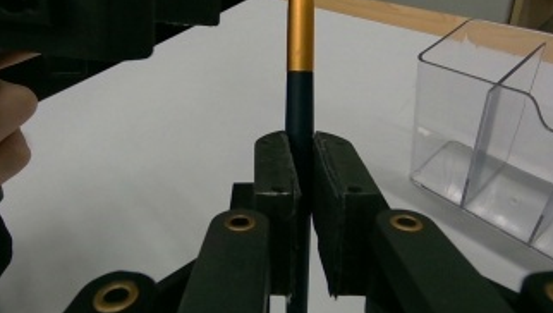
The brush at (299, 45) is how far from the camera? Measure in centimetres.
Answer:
I'd estimate 8.5 cm.
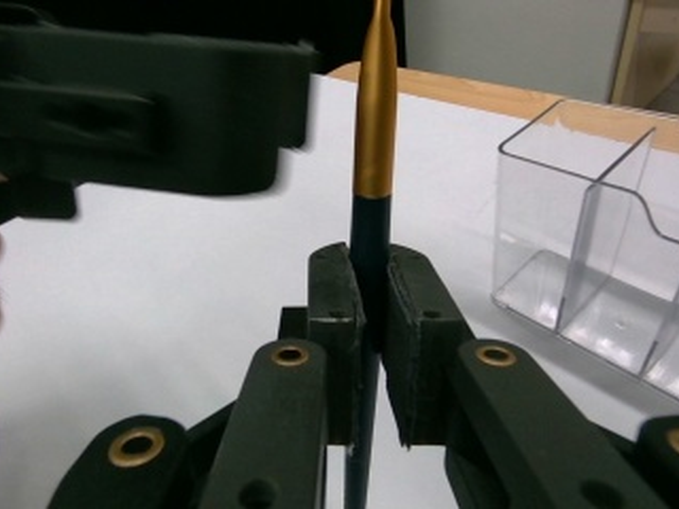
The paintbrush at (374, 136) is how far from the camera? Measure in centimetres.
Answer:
I'd estimate 8.8 cm.
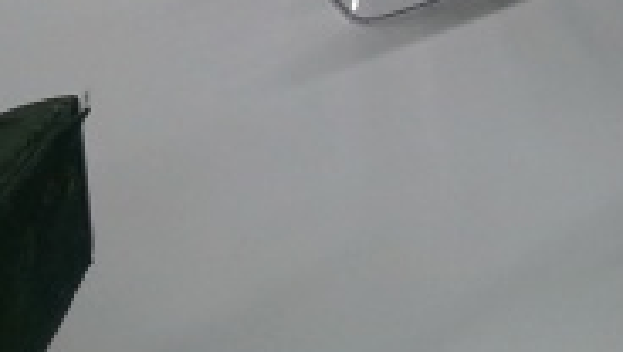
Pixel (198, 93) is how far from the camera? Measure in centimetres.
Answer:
I'd estimate 27.4 cm.
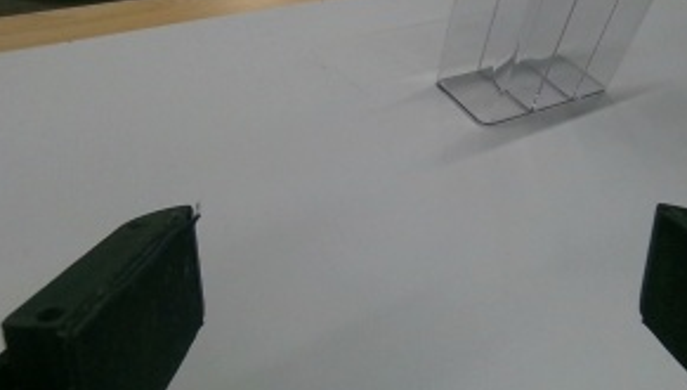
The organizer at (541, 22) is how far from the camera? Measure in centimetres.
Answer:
I'd estimate 29.0 cm.
